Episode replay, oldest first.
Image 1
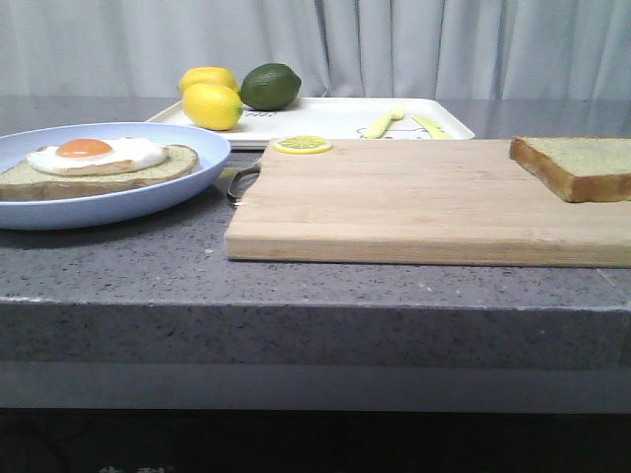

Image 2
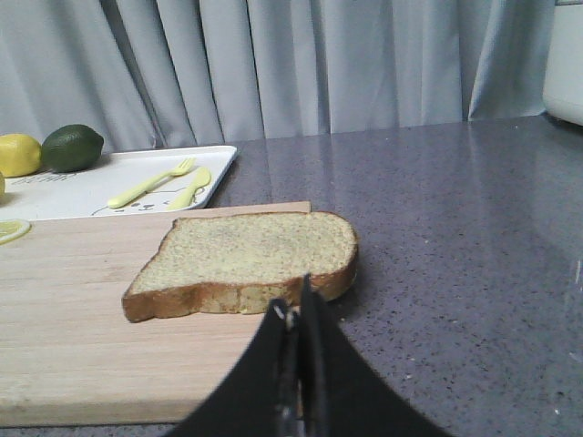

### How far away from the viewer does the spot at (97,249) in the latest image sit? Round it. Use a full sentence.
The spot at (97,249) in the latest image appears at a camera distance of 37 centimetres.

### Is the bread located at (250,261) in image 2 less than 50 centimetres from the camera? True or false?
true

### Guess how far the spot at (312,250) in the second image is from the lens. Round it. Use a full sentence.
The picture puts the spot at (312,250) in the second image at a depth of 29 centimetres.

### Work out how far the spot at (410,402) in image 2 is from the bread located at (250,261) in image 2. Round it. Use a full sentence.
Between the spot at (410,402) in image 2 and the bread located at (250,261) in image 2, the distance is 13 centimetres.

